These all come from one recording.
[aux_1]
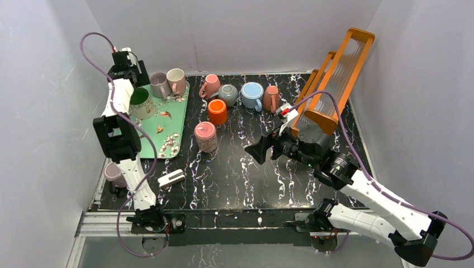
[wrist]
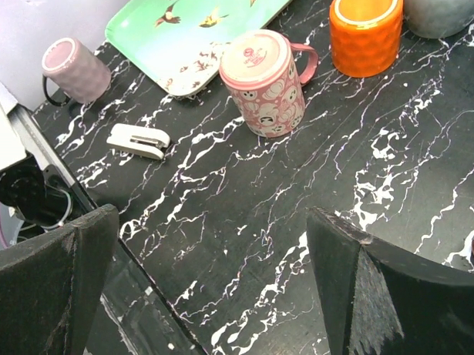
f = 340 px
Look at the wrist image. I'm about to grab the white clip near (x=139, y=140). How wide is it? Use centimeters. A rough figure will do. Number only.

4

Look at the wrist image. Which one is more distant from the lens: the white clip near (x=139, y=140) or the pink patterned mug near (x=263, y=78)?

white clip

